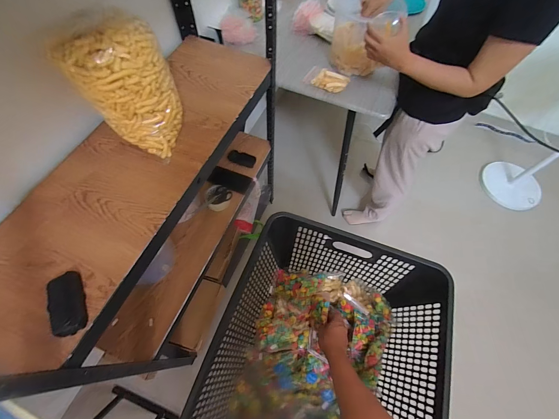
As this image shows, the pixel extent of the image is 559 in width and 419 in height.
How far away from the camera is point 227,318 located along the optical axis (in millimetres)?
532

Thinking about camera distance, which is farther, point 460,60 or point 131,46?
point 460,60

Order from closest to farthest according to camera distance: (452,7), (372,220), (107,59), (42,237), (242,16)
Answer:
(107,59)
(42,237)
(452,7)
(242,16)
(372,220)

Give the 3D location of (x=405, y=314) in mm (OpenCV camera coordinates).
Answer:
(314, 263, 662)

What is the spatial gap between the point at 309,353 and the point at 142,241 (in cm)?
50.6

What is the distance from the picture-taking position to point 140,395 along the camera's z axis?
104.4 centimetres

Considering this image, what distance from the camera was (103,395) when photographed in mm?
1022

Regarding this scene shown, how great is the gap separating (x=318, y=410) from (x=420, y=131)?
85.6cm

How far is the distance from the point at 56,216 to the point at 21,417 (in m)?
0.350

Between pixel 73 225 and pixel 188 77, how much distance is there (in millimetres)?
487

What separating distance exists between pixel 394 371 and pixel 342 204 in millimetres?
1461

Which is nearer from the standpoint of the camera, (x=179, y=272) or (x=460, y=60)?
(x=460, y=60)

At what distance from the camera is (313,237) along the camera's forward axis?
2.172ft

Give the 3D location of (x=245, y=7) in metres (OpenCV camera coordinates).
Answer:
(-0.127, -0.758, 0.995)

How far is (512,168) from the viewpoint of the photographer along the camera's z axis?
1538 millimetres

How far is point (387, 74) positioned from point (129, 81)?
796 mm

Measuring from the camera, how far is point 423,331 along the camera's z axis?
586 millimetres

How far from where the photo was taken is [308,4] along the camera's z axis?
97.0 cm

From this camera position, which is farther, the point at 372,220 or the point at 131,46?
the point at 372,220

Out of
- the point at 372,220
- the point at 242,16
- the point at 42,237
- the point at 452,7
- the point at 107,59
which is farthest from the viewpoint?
the point at 372,220

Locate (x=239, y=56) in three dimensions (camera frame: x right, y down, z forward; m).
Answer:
(-0.121, -0.464, 0.805)

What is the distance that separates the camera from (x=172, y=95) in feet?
1.890

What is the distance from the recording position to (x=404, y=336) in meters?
0.641
